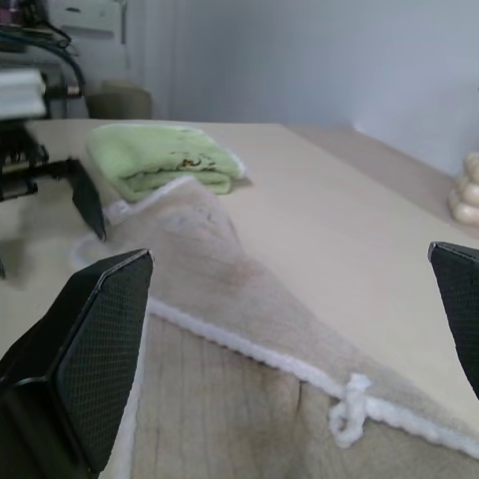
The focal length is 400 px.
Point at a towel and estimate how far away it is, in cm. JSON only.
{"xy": [139, 157], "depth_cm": 40.6}
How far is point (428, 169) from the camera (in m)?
0.711
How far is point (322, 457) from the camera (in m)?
0.198
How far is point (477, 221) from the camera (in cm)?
51.8
